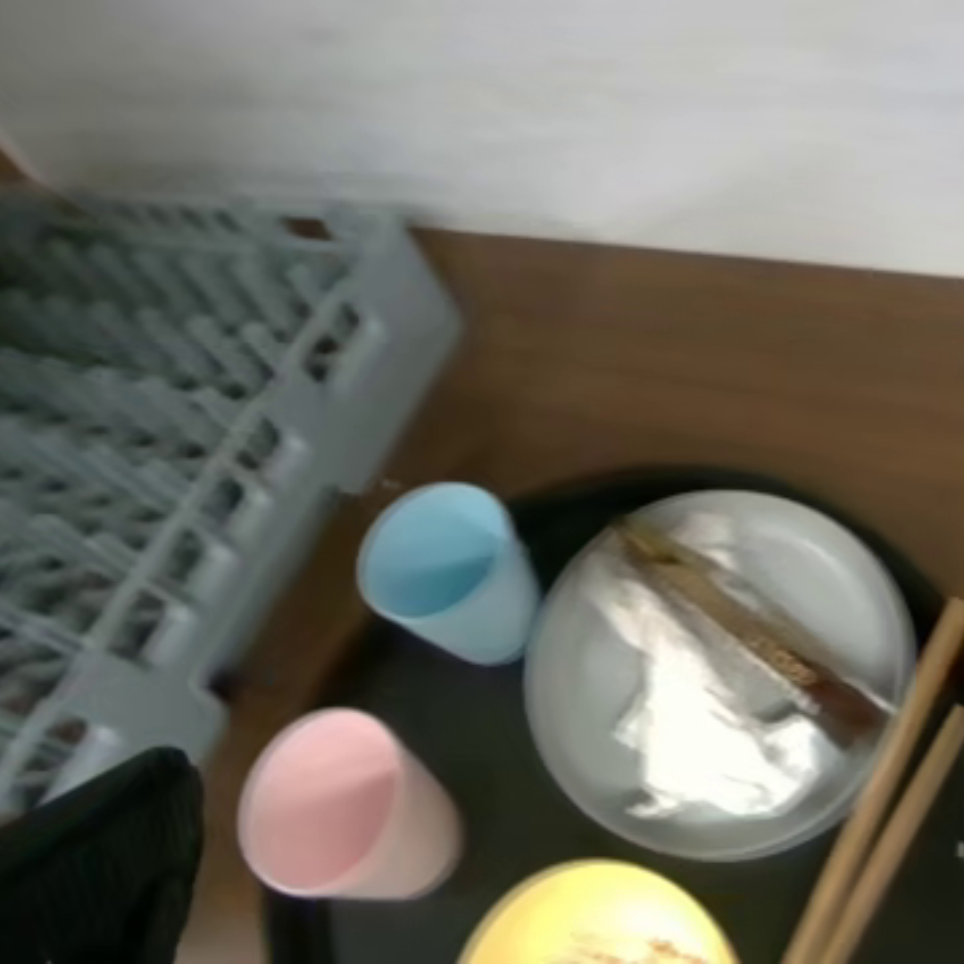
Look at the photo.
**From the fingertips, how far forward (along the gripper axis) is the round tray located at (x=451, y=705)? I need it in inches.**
around 12.1 inches

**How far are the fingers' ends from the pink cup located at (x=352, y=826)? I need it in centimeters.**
around 35.6 centimeters

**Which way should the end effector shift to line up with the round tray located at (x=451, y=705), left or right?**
left

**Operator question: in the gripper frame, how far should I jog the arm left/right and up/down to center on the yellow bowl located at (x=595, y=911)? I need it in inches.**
0.3 inches to the left, then 9.7 inches down

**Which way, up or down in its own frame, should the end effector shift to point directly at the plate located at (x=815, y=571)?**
down

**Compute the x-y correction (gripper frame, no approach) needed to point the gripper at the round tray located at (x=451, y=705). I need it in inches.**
3.5 inches to the left, then 9.3 inches down

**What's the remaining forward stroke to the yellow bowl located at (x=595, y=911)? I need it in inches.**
around 7.3 inches

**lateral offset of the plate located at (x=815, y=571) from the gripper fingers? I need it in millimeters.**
103 millimeters to the right

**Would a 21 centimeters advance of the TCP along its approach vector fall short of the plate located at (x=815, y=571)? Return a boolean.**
true

